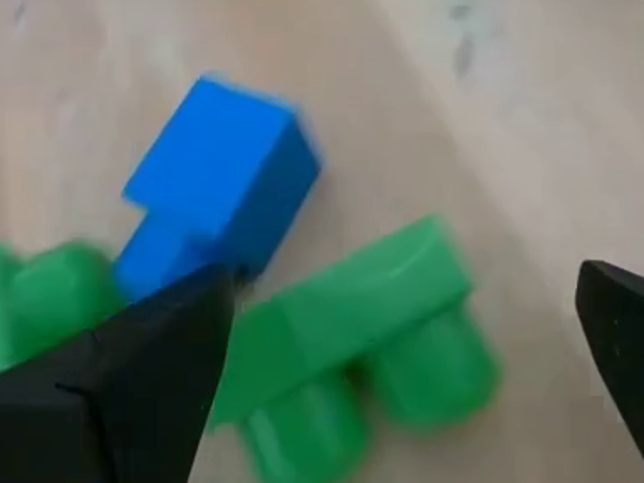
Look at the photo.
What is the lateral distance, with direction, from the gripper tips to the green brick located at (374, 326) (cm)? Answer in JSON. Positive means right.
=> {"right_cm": -0.6}
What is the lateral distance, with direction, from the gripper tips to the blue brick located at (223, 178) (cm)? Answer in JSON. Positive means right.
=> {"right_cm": -3.8}
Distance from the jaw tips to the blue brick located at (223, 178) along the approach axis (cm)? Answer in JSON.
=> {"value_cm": 1.3}
